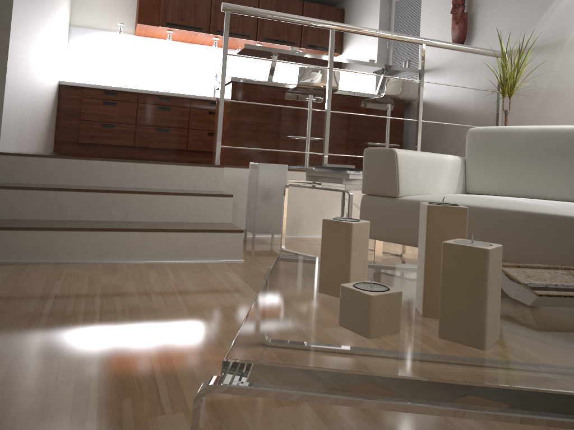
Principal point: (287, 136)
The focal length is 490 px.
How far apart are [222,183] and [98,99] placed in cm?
339

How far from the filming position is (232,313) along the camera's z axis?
1559 millimetres

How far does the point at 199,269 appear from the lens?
7.02ft

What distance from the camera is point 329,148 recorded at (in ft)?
15.7

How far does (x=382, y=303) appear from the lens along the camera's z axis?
0.69 m

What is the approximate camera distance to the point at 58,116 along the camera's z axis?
217 inches

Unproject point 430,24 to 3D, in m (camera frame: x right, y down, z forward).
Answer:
(1.44, -1.13, 4.93)

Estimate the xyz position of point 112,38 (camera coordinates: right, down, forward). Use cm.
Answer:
(-224, -126, 632)

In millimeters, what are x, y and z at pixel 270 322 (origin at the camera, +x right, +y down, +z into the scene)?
(-24, 274, 721)

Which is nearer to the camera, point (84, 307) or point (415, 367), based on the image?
point (415, 367)

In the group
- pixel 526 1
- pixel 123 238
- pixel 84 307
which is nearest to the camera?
pixel 84 307

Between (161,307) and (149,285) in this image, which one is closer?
(161,307)

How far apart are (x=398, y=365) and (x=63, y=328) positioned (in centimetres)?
108

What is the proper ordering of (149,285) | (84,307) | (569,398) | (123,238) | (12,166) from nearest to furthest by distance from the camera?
(569,398), (84,307), (149,285), (123,238), (12,166)

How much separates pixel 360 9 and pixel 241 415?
19.5 ft

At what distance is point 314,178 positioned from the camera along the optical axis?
270 cm

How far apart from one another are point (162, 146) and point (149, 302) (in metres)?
4.42

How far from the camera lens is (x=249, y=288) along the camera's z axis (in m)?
1.87

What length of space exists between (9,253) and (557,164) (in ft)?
7.78

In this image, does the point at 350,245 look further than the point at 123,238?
No

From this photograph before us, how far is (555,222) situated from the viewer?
159cm

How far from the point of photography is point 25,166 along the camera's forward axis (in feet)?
8.23

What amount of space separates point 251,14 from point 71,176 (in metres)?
1.50
